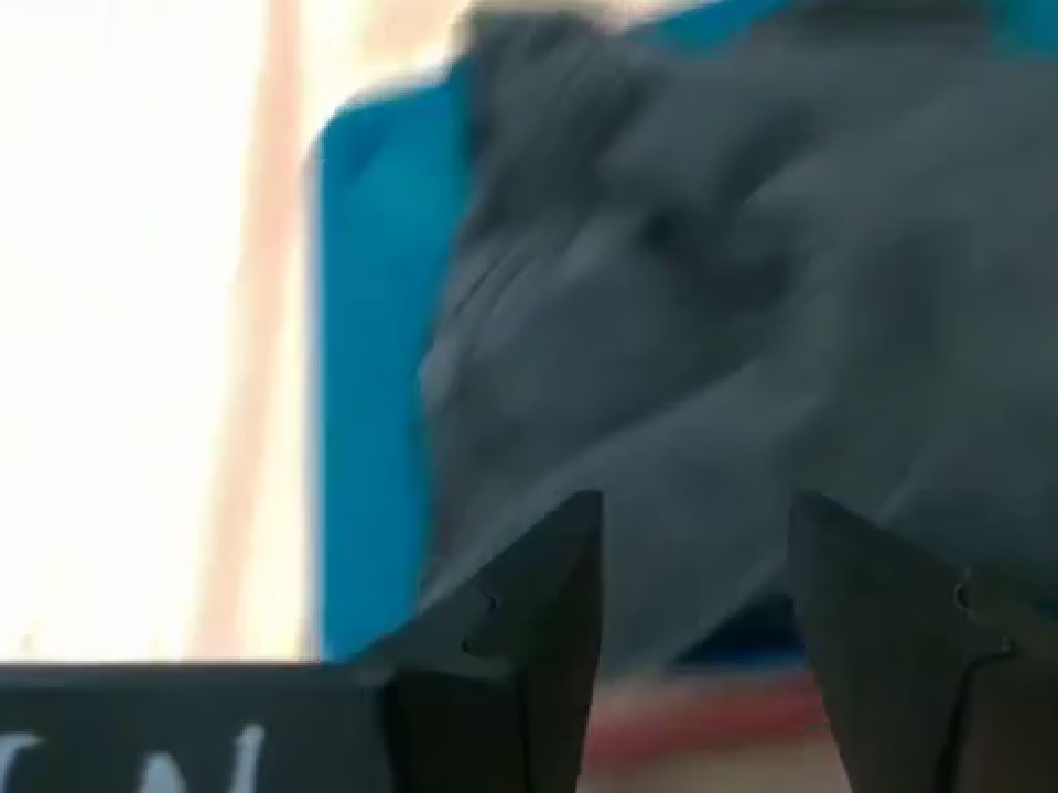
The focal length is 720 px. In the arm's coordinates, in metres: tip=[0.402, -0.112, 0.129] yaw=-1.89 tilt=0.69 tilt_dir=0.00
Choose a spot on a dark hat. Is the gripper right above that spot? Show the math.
Dark hat: pixel (871, 331)
Where the gripper would land: (741, 555)
Gap right in the image ≈ 0.031 m
Gap up in the image ≈ 0.045 m
Image right, in the arm's axes = (cos(yaw), sin(yaw)) = (cos(-1.89), sin(-1.89)) = (-0.314, -0.949)
Image up, in the arm's axes = (-sin(yaw), cos(yaw)) = (0.949, -0.314)
Move = gap right · image right + gap up · image up = 0.031 · (-0.314, -0.949) + 0.045 · (0.949, -0.314) = (0.033, -0.044) m
New position = tip + move = (0.402, -0.112) + (0.033, -0.044) = (0.435, -0.156) m
Length of the move = √(0.033² + (-0.044)²) = 0.055 m
Lined up (within 0.02 m)? 0.055 ≥ 0.02, so no
